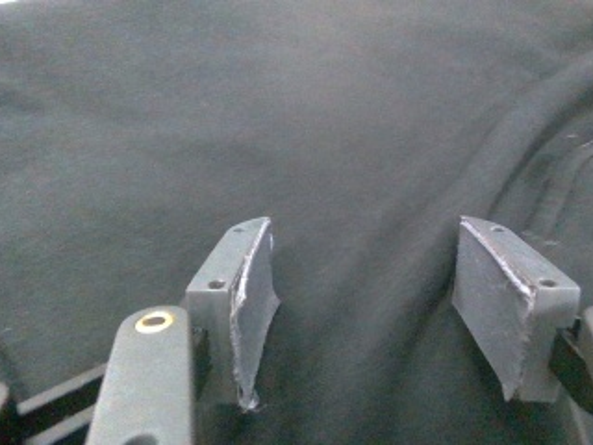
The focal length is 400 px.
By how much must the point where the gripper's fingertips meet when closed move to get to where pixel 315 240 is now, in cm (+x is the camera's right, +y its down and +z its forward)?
(-1.3, -0.3, 0.0)

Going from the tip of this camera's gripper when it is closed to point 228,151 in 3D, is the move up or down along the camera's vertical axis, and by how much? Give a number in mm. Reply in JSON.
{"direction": "up", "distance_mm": 30}

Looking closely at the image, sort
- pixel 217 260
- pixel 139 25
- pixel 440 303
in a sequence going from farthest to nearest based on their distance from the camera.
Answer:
pixel 139 25 → pixel 440 303 → pixel 217 260

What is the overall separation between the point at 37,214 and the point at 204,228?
40mm

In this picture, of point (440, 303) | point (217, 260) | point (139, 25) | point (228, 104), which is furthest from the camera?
point (139, 25)

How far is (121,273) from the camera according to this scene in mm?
100

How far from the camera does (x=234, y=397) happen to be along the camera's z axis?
7.2 cm

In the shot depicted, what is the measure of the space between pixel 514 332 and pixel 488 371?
0.082 ft

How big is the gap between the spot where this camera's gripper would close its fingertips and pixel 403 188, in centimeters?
3.1

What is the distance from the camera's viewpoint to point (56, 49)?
0.147 meters

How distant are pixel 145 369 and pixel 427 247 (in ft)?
0.260

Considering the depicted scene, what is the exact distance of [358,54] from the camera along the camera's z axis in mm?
174

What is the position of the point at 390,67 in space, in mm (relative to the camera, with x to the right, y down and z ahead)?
(41, -67, 172)

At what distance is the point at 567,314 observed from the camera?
66mm

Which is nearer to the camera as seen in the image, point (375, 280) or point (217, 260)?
point (217, 260)

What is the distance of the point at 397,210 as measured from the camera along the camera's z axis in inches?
4.79

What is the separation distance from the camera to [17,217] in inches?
4.07

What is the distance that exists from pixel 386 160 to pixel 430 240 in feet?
0.131

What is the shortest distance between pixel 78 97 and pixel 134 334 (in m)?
0.106

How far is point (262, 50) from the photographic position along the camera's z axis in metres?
0.169

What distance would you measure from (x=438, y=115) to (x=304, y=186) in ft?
0.236

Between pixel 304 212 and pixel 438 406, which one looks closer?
pixel 438 406

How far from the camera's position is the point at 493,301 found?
0.256 feet

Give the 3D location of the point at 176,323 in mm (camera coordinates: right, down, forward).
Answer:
(-19, 16, 65)

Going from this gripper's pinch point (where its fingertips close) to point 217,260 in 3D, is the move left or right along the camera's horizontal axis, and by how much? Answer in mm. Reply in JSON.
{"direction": "left", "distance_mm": 34}

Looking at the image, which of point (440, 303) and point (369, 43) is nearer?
point (440, 303)

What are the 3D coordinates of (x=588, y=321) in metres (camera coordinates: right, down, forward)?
(0.046, 0.016, 0.060)
